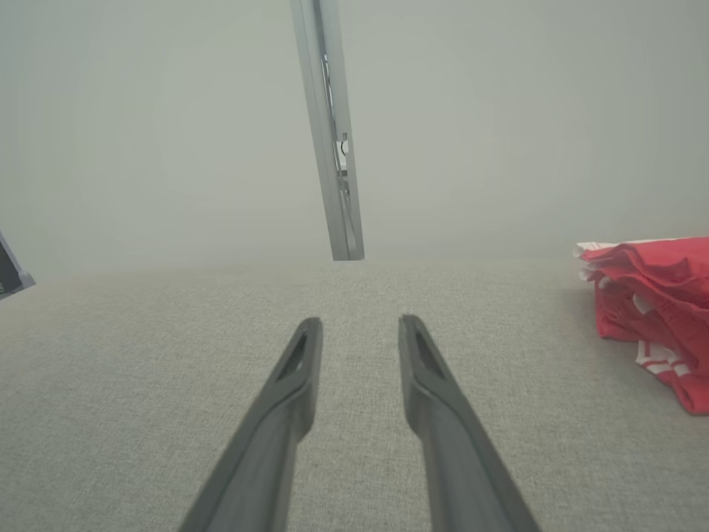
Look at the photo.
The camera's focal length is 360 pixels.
**When you look at this picture and think about how far things are from the camera, which would you say is nearer, the spot at (x=389, y=420) or the spot at (x=660, y=208)?**
the spot at (x=389, y=420)

**How much distance separates the camera from the spot at (x=32, y=511)? No need to be exact.**
About 208 mm.

**how much further is the spot at (x=110, y=212) than the spot at (x=309, y=308) from the cam
No need to be exact.**
Depth difference is 483 mm.

**Which object has the greater depth, the spot at (x=537, y=498) or the spot at (x=75, y=182)?**
Looks like the spot at (x=75, y=182).

**Distance, the spot at (x=32, y=511) to the spot at (x=75, y=182)? No need to be exact.**
It's about 848 mm.

**dist the spot at (x=110, y=212) to the spot at (x=309, y=308)? No need to be exact.**
Approximately 737 mm.

